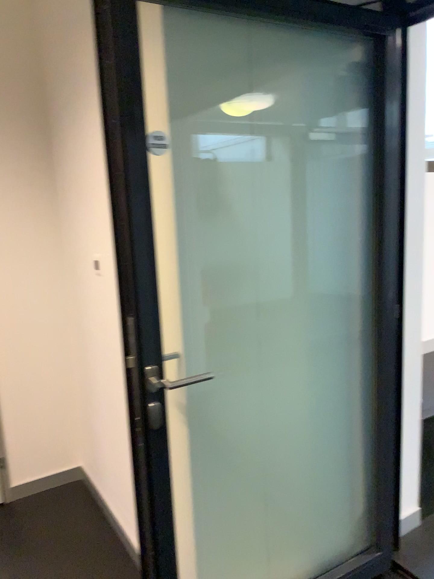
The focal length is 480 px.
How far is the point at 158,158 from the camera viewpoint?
137 cm

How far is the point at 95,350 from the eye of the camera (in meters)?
2.09

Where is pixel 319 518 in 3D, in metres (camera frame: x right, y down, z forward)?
(0.39, 0.89, 1.82)

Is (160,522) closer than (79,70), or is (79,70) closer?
(160,522)

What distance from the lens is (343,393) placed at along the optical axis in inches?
71.7

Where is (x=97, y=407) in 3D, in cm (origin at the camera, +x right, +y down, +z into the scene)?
(-54, 56, 219)

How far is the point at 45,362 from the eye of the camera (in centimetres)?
262

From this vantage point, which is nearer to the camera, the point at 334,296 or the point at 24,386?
the point at 334,296

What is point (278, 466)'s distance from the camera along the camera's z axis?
1.69 meters

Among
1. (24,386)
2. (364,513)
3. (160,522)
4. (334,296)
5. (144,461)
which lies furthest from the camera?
(24,386)

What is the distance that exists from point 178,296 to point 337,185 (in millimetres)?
723

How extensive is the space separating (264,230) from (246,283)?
178 mm

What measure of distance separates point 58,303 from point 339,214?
5.26 feet

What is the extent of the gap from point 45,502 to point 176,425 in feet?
4.92

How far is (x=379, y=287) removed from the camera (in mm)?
1713

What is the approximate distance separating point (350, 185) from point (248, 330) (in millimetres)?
647

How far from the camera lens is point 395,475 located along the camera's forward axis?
6.59 ft

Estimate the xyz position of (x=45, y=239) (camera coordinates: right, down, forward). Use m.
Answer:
(-0.90, -0.23, 2.54)

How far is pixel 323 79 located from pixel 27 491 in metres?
2.50

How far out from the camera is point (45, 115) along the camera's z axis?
2.41 meters

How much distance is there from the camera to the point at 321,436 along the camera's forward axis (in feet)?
5.87

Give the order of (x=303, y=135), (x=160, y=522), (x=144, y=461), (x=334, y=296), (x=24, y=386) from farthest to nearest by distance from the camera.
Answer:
(x=24, y=386) > (x=334, y=296) > (x=303, y=135) > (x=160, y=522) > (x=144, y=461)

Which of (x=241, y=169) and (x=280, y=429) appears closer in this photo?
(x=241, y=169)
